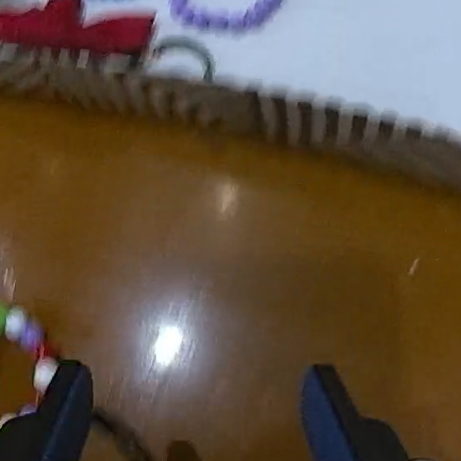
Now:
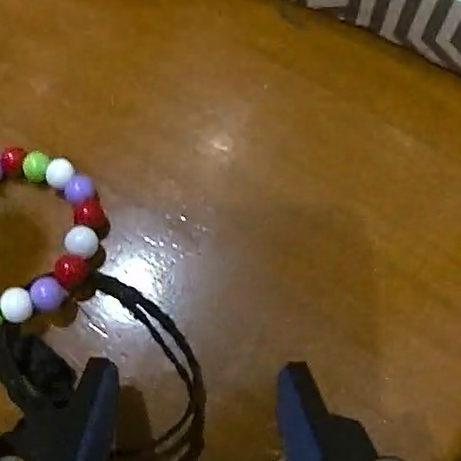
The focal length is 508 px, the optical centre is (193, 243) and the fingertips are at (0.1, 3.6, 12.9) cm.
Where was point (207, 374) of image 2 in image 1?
out of view
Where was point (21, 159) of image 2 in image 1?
out of view
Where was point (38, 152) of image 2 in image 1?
[0, 304]
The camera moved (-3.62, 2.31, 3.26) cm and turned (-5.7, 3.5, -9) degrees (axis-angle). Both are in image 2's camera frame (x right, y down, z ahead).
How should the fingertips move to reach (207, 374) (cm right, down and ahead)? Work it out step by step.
Same point in image 1: out of view, so can't triangulate
Depth by eye ≈ 13.7 cm
Right of the camera = (x - centre x) × depth / focal length = (207 - 193) × 13.7 / 508 = 0.4 cm
Down from the camera = (y - centre y) × depth / focal length = (374 - 243) × 13.7 / 508 = 3.5 cm
From the fingertips = (right, down, depth) - fingertips = (0.4, 3.5, 13.7) - (0.1, 3.6, 12.9) = (0.3, -0.1, 0.8) cm
Between the fingers? maybe
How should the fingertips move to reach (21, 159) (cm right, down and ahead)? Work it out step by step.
Same point in image 1: out of view, so can't triangulate
Depth by eye ≈ 15.8 cm
Right of the camera ≈ -5.6 cm
Down from the camera ≈ -2.7 cm
From the fingertips = (right, down, depth) - fingertips = (-5.6, -2.7, 15.8) - (0.1, 3.6, 12.9) = (-5.7, -6.3, 2.9) cm
Between the fingers? no
